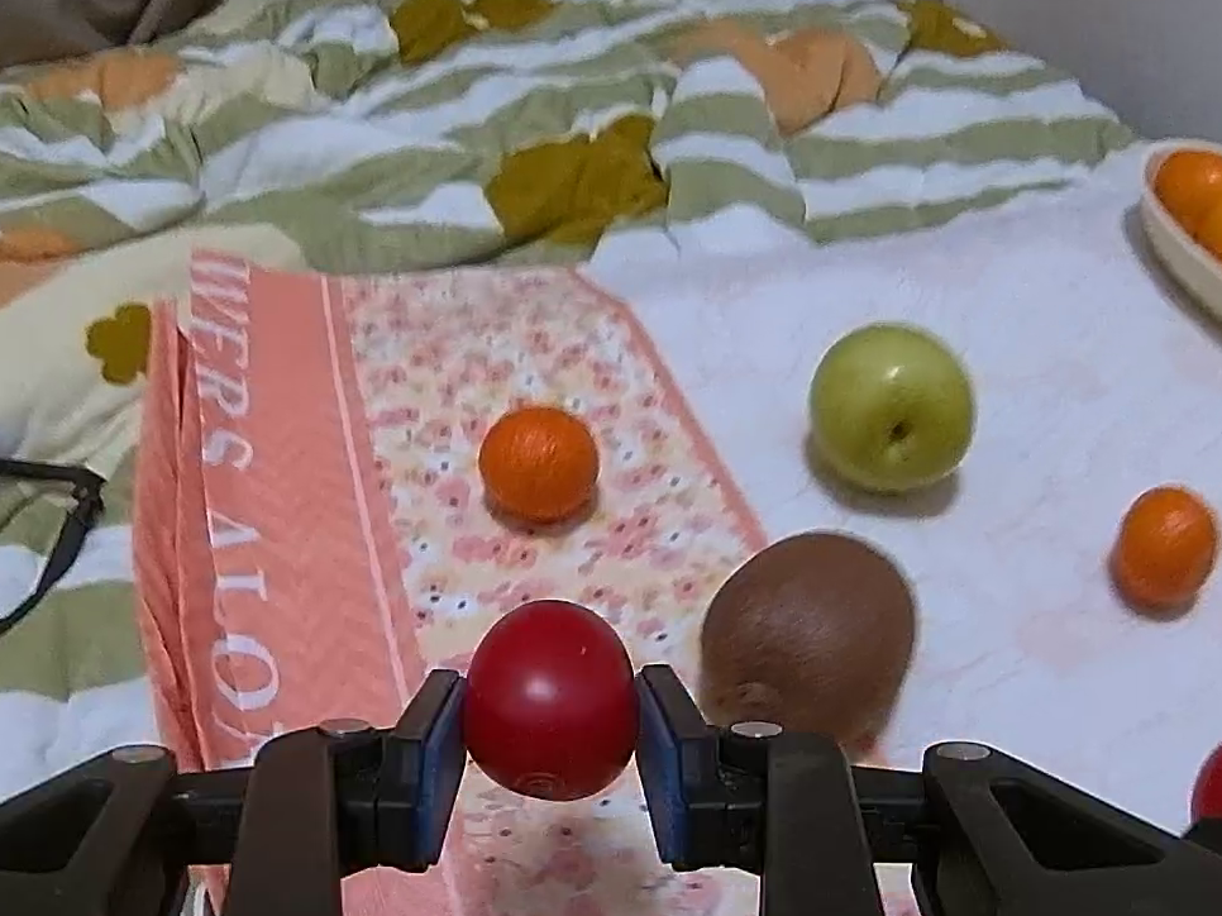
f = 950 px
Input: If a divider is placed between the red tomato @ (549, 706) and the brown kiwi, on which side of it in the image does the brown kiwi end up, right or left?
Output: Right.
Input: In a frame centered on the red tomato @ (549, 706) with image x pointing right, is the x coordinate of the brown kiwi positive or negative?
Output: Positive.
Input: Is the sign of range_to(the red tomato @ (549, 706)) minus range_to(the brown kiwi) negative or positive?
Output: Negative.
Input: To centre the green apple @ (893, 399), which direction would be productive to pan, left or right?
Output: Right.
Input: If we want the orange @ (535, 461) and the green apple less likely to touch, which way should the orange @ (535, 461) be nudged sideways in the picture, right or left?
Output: Left.
